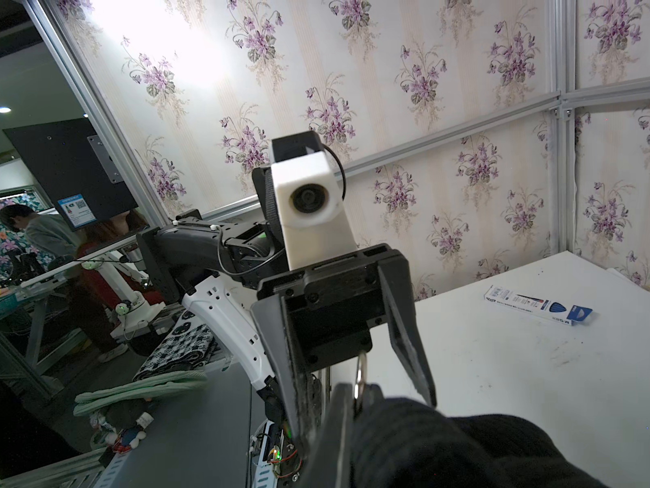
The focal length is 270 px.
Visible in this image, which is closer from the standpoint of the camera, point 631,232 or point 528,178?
point 631,232

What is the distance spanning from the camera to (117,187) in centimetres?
79.4

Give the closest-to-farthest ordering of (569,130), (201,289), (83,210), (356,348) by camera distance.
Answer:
1. (356,348)
2. (201,289)
3. (569,130)
4. (83,210)

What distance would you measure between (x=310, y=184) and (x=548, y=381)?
547mm

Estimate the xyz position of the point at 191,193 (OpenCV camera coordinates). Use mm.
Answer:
(-326, -116, 714)

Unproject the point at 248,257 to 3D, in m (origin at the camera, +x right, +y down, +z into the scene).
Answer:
(-0.081, 0.014, 0.307)

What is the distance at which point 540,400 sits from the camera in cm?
41.6

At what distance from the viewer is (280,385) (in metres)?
0.134

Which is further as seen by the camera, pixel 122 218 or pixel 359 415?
pixel 122 218

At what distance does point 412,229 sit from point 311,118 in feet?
1.232

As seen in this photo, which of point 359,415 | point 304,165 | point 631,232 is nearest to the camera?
point 359,415

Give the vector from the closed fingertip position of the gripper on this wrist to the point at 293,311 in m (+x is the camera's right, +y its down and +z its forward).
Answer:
(-0.031, -0.007, 0.095)

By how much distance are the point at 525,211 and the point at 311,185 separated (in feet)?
2.628

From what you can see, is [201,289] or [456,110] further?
[456,110]

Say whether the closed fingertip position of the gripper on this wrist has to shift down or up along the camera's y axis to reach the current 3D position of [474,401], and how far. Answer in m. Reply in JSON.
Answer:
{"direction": "down", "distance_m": 0.208}

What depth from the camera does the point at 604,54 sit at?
19.70 inches

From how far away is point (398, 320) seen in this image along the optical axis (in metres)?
0.154

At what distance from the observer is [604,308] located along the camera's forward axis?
508 millimetres

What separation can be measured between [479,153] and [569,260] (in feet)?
1.168

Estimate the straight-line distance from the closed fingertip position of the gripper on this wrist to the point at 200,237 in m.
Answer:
0.321

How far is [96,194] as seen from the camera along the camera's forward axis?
767 millimetres

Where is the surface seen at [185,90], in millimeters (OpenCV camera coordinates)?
(-303, -315, 636)

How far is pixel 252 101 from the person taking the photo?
63.9 centimetres

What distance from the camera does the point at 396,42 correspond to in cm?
59.1

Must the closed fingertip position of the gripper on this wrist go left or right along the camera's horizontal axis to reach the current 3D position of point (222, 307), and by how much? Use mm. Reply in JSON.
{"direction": "left", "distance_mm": 176}

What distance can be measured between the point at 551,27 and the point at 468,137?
268 mm

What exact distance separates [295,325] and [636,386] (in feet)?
1.827
